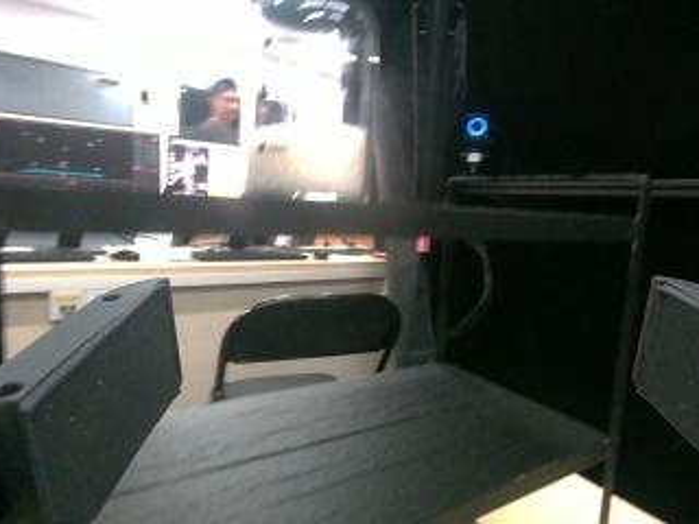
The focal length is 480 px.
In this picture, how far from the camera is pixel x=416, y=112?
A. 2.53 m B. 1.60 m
B
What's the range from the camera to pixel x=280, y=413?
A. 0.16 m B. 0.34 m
B
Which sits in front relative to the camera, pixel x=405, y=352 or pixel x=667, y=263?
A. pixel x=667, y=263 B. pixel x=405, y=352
A
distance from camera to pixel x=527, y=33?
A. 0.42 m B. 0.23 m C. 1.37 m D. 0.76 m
C
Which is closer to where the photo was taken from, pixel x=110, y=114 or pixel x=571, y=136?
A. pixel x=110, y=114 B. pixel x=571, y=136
B
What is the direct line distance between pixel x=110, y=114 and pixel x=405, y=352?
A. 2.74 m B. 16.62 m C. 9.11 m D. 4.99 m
A
